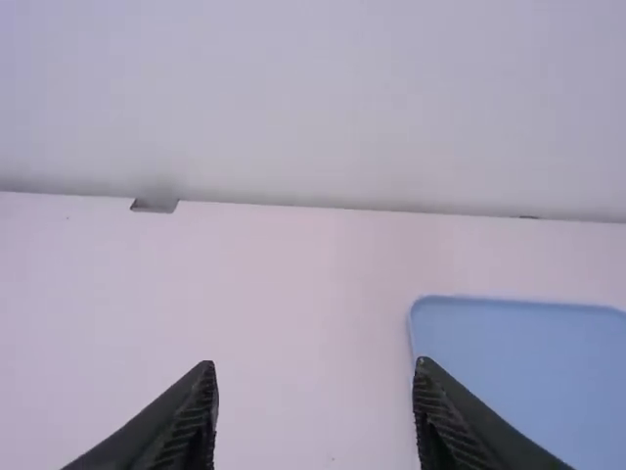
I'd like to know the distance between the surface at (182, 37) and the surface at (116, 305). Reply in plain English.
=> About 31.9 cm, straight-line.
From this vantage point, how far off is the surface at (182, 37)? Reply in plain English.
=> Looks like 45.1 cm.
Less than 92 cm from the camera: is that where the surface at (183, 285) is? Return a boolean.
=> True
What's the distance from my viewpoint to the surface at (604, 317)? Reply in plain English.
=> 44.1 cm or so.
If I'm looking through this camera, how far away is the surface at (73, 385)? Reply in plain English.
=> Somewhere near 35.4 cm.
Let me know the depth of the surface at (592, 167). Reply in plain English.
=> The surface at (592, 167) sits about 54.8 cm away.
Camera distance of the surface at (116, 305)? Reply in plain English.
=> 42.4 cm, roughly.
